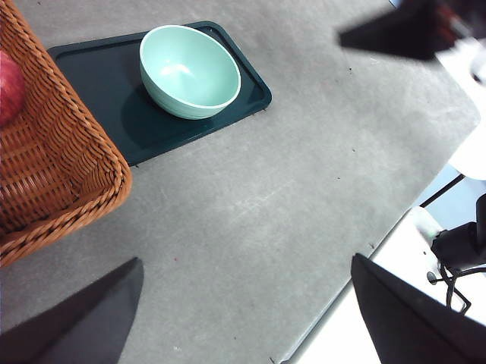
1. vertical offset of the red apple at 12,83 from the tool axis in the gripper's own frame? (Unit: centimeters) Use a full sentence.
The TCP, moving up or down in gripper coordinates to center on the red apple at 12,83, needs to go 4.8 cm up.
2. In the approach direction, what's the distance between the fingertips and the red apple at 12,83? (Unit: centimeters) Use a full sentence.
Counting only the direction the gripper points, the red apple at 12,83 is ahead of the jaw tips by 18.8 cm.
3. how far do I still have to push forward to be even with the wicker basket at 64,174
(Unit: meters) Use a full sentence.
Moving straight along its axis, the tool tip reaches the level of the wicker basket at 64,174 after 0.207 m.
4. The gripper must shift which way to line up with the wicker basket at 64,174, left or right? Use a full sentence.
In the photo, the wicker basket at 64,174 is found to the left of the gripper.
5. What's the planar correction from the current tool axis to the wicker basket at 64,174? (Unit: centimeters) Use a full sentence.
To center the wicker basket at 64,174 on the tool axis, the gripper moves 17.6 cm to the left and 3.8 cm down.
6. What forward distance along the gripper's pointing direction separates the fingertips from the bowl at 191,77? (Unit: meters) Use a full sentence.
The fingertips would come level with the bowl at 191,77 after a forward move of 0.376 m.
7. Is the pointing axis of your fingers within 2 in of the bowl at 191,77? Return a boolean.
False
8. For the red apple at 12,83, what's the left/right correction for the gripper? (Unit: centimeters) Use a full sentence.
Taken left-right from the claw, the red apple at 12,83 is located 19.4 cm to the left.
